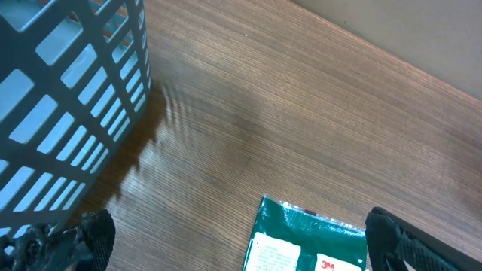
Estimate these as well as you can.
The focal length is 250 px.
Is the grey plastic lattice basket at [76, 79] less than 5.7 centimeters from the gripper's fingertips?
no
